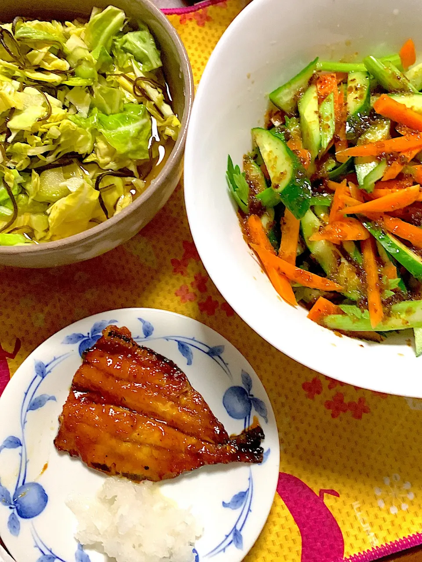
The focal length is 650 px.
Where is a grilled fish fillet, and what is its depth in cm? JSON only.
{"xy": [143, 415], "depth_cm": 38.2}
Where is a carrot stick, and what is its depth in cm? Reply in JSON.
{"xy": [295, 272], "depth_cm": 33.4}
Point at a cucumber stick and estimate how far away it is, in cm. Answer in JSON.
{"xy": [283, 172], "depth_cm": 32.3}
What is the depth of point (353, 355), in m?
0.33
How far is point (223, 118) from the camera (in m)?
0.32
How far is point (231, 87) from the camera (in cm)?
32.1
